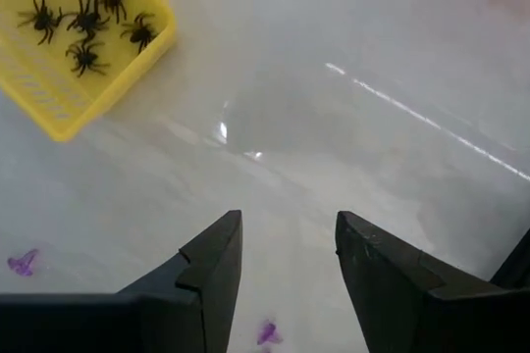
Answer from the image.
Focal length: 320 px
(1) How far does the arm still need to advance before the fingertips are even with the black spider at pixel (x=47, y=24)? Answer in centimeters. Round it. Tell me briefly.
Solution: 17 centimeters along the approach axis.
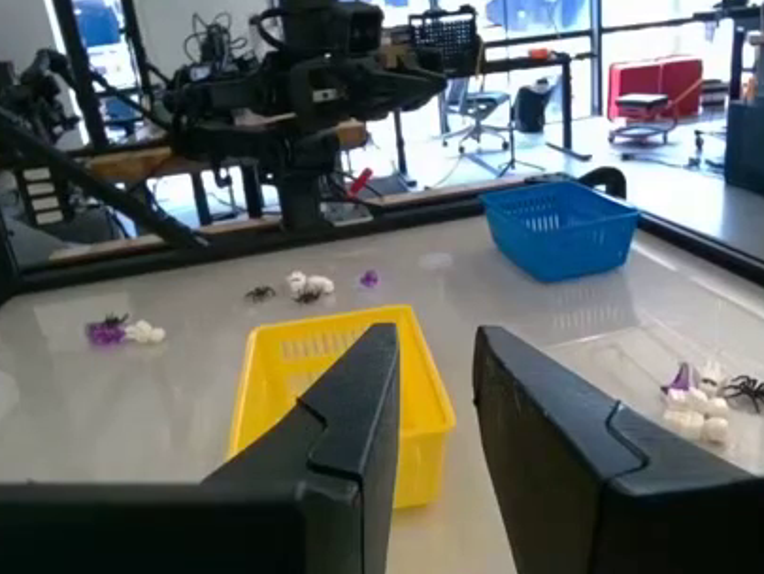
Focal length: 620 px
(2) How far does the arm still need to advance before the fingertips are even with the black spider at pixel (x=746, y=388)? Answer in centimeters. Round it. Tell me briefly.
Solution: 23 centimeters along the approach axis.
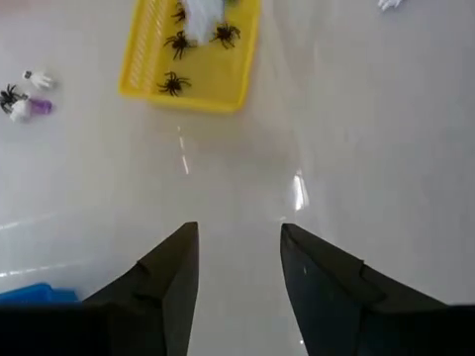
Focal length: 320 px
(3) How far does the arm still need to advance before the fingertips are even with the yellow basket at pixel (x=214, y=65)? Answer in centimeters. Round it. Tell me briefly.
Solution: 25 centimeters along the approach axis.
